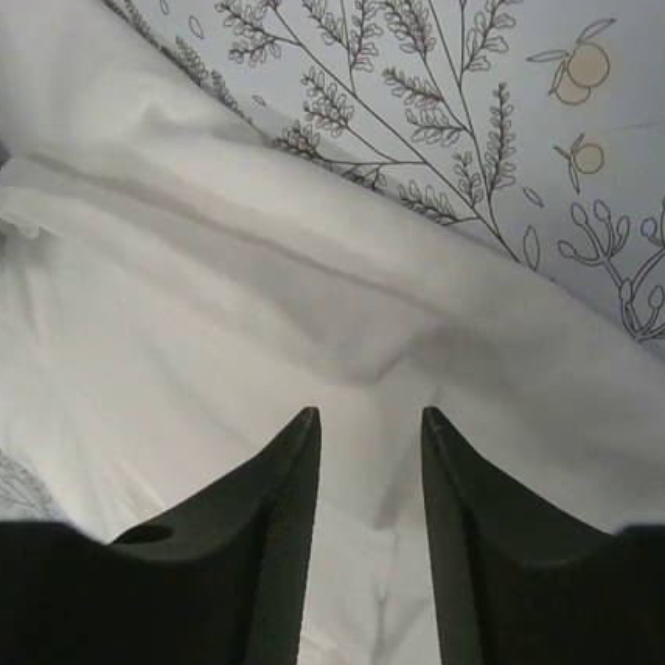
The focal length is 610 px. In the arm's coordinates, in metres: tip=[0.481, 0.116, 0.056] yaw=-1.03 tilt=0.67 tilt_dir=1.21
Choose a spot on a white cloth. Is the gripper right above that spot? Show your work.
White cloth: at (204, 288)
Where the gripper would land: (417, 376)
Offset right in the picture: about -0.071 m
Offset up in the picture: about 0.018 m
Picture right, in the arm's axes = (cos(yaw), sin(yaw)) = (cos(-1.03), sin(-1.03)) = (0.515, -0.857)
Picture up, in the arm's axes = (-sin(yaw), cos(yaw)) = (0.857, 0.515)
Move = offset right * picture right + offset up * picture up = -0.071 * (0.515, -0.857) + 0.018 * (0.857, 0.515) = (-0.021, 0.070) m
Target = tip + move = (0.481, 0.116) + (-0.021, 0.070) = (0.460, 0.186) m
Length of the move = sqrt((-0.021)^2 + 0.070^2) = 0.073 m
Lined up (within 0.02 m)? 0.073 >= 0.02, so no
